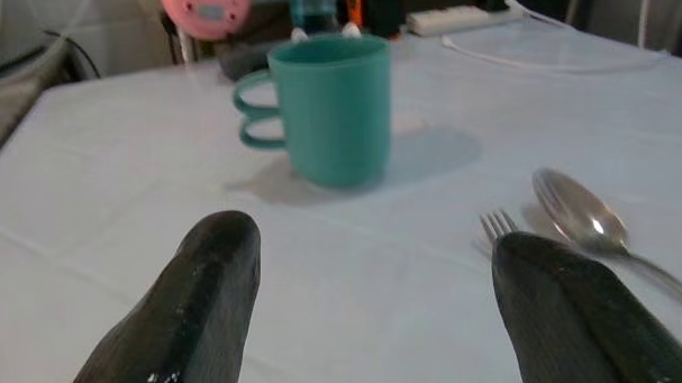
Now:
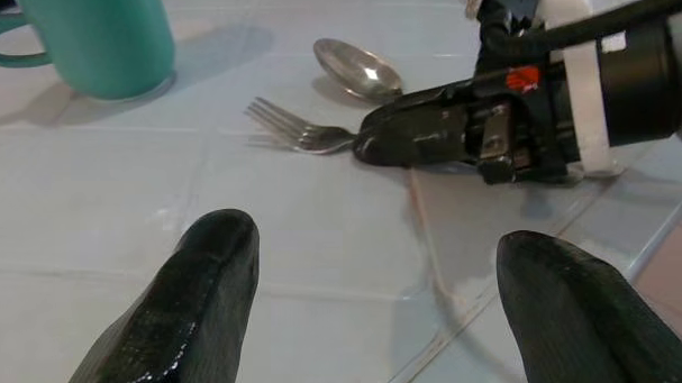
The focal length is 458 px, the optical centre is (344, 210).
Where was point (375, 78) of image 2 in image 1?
[600, 229]
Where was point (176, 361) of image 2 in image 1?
on the gripper
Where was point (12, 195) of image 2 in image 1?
hidden
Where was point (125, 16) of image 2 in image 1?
[359, 121]
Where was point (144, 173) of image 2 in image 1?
[343, 275]
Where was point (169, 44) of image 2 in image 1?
[387, 146]
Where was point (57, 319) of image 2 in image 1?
out of view
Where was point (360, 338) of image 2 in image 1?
out of view
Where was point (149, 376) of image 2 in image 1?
on the gripper
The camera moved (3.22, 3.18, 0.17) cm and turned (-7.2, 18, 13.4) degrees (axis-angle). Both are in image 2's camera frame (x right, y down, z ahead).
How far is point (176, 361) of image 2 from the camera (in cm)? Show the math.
In image 1: it moves with the camera, so can't triangulate
Depth by eye ≈ 5.8 cm
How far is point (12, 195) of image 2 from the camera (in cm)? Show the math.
In image 1: hidden, so can't triangulate
Depth by eye ≈ 23.2 cm
